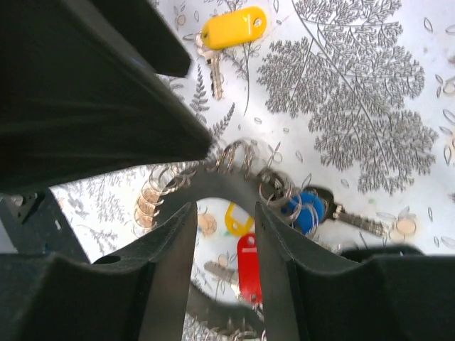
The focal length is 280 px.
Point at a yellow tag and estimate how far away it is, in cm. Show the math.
Pixel: (237, 28)
Edges: (229, 13), (238, 44)
Apparent span = sqrt((238 - 229)**2 + (44 - 13)**2) = 32 px
Physical span ~ 2.3 cm
Distance = focal length * physical span / apparent span = 280 * 2.3 / 32 = 20.1 cm
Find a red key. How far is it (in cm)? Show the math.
Pixel: (247, 251)
Edges: (245, 235), (251, 303)
Apparent span = sqrt((251 - 245)**2 + (303 - 235)**2) = 68 px
Physical span ~ 4.9 cm
Distance = focal length * physical span / apparent span = 280 * 4.9 / 68 = 20.2 cm
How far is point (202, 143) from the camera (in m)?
0.111
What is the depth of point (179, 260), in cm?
9.5
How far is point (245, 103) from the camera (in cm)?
19.8
